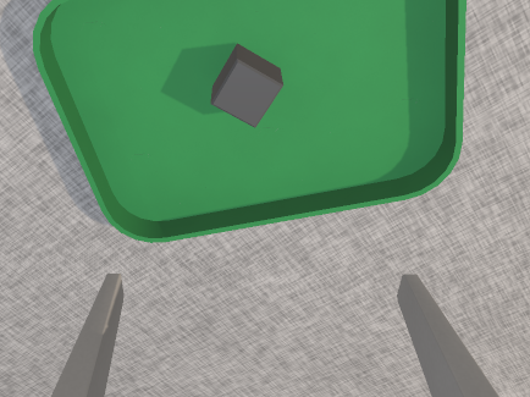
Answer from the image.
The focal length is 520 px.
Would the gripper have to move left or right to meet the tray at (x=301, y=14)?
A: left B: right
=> B: right
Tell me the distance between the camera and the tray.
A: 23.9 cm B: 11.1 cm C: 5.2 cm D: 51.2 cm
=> A: 23.9 cm
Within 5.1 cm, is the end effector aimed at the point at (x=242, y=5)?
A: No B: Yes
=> B: Yes
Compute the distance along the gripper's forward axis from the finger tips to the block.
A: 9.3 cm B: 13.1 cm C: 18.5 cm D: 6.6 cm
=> B: 13.1 cm
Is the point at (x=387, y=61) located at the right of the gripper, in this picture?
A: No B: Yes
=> B: Yes
